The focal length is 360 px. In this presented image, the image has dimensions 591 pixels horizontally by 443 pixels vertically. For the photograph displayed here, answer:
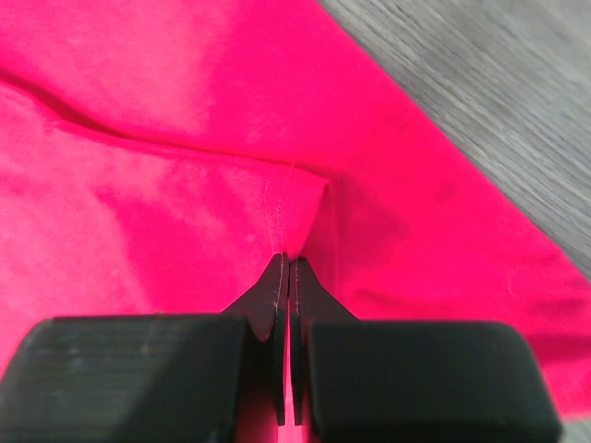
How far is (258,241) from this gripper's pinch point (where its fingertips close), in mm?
21

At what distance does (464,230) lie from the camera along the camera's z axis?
5.91 inches

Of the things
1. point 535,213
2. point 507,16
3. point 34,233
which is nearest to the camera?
point 507,16

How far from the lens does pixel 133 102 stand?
0.153 meters

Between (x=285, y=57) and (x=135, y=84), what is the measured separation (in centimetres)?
6.5

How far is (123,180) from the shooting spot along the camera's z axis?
160 mm

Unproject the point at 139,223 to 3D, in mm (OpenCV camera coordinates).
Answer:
(-72, 1, 165)

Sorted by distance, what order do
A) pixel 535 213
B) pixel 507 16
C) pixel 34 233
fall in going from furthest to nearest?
pixel 34 233 > pixel 535 213 > pixel 507 16

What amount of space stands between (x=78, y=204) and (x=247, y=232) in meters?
0.084

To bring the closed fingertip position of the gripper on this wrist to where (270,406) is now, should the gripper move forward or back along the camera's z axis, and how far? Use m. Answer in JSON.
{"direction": "back", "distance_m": 0.083}

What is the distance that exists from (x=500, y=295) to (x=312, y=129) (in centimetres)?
10.7

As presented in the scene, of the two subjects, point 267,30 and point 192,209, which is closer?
point 267,30

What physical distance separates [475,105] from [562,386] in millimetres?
126

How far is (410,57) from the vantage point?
13.7 cm

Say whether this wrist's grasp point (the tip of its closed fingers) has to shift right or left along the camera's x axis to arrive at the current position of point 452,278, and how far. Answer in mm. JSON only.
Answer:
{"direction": "right", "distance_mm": 70}

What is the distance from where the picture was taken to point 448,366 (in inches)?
1.27

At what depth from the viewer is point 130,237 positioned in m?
0.167

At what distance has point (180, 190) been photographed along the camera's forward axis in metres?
0.159

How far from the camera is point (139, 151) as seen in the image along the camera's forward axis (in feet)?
0.513

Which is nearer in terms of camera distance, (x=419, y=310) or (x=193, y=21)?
(x=193, y=21)

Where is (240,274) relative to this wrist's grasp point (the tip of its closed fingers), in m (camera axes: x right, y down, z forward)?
(-0.023, 0.007, 0.018)

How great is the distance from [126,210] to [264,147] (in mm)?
71

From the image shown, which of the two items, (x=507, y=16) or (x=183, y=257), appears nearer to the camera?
(x=507, y=16)

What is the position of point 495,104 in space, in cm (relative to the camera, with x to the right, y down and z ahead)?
(7.7, -4.5, 13.9)

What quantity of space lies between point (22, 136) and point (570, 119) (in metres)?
0.233

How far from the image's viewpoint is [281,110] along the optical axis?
0.481ft

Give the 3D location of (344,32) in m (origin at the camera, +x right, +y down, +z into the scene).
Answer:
(0.018, -0.071, 0.136)
